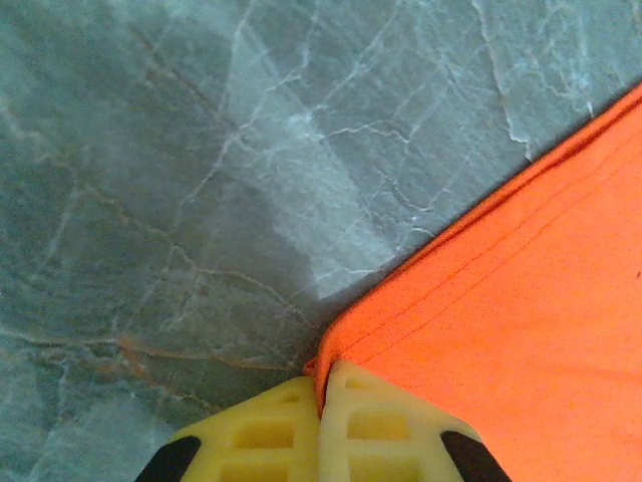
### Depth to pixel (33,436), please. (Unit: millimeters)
75

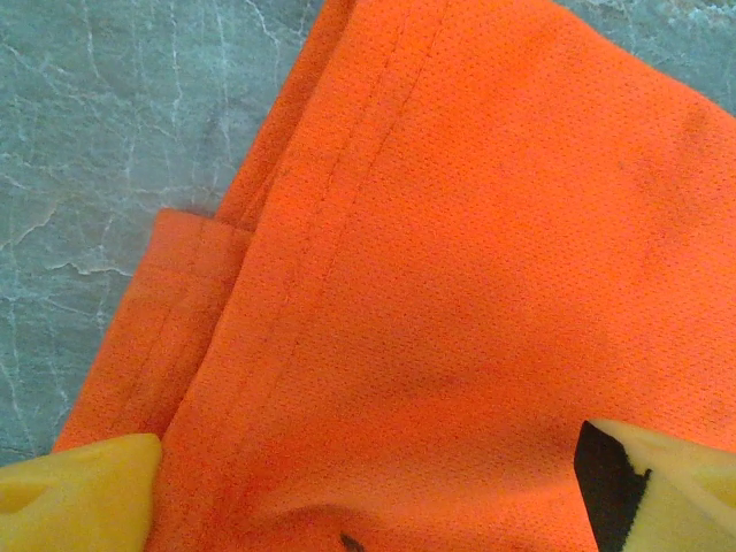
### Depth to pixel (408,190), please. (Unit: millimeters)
103

